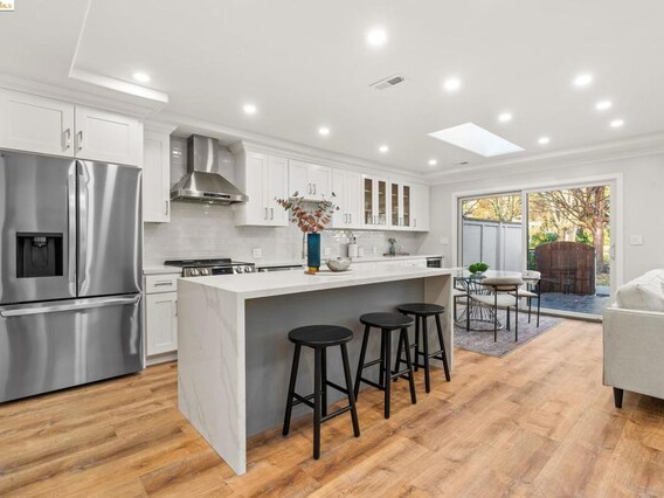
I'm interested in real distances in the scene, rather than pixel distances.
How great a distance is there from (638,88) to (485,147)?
2328mm

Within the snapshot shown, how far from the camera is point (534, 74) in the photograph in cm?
282

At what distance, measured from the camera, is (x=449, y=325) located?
127 inches

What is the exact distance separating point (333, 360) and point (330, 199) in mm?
3144

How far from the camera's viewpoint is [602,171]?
498 centimetres

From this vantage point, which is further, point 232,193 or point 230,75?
point 232,193

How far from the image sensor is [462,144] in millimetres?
4960

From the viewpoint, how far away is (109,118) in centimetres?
323

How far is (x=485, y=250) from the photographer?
658cm

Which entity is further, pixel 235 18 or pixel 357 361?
pixel 357 361

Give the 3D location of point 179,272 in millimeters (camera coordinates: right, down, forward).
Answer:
(-1487, 235, 3631)

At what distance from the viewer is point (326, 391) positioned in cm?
252

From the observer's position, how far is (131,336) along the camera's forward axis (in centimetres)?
328

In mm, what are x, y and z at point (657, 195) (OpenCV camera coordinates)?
(4108, -670, 4547)

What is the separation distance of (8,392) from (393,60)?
12.0ft

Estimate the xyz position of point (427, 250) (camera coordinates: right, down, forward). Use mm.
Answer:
(1868, 36, 7150)

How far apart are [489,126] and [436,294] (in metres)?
2.10

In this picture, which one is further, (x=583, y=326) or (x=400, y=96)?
(x=583, y=326)

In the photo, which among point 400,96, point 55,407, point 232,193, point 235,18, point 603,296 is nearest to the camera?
point 235,18

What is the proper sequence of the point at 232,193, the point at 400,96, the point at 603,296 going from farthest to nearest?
the point at 603,296 → the point at 232,193 → the point at 400,96

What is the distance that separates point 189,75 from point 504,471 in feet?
11.0

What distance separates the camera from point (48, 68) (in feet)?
8.77

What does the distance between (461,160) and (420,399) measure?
13.7ft
